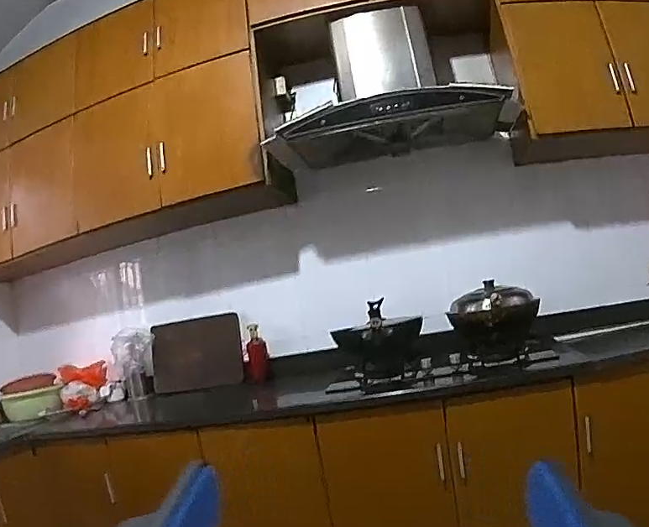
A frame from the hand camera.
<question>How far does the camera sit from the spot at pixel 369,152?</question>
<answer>Close to 1.98 m.</answer>
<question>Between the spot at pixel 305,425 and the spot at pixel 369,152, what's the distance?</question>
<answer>Looks like 1.07 m.</answer>
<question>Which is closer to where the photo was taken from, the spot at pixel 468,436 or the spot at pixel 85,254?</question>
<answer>It looks like the spot at pixel 468,436 is nearer.</answer>
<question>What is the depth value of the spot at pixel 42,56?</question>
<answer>I'd say 2.05 m.</answer>
